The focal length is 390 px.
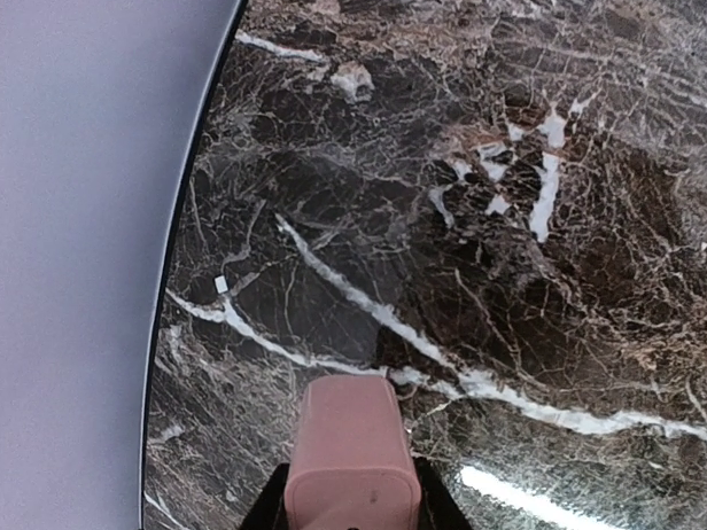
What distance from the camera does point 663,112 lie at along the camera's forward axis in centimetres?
8.7

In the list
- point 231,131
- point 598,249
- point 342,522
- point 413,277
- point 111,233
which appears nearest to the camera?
point 342,522

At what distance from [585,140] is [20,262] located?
222mm

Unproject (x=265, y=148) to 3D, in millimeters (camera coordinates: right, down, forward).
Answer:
(-33, -44, 141)

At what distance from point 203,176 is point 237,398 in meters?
0.097

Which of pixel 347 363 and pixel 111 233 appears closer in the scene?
pixel 347 363

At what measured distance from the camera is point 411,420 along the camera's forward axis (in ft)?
0.431

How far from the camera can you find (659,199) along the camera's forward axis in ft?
0.302

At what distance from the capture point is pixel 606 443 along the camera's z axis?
0.105 m

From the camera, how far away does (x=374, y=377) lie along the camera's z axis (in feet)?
0.369

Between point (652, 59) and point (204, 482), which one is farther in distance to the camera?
point (204, 482)

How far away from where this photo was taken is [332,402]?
9.9 centimetres

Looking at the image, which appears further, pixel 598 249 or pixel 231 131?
pixel 231 131

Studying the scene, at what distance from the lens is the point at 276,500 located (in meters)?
0.072

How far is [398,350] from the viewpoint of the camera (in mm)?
130

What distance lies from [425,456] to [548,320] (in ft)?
0.215

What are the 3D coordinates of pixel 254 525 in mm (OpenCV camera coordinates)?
(-19, 50, 62)

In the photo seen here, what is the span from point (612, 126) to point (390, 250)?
0.267ft

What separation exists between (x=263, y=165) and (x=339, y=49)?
51 millimetres

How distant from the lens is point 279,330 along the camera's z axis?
14.8 cm

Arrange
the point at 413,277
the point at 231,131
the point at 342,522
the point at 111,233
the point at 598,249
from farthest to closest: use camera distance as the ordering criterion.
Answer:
the point at 111,233 → the point at 231,131 → the point at 413,277 → the point at 598,249 → the point at 342,522

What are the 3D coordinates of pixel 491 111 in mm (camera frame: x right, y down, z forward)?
(42, -47, 109)
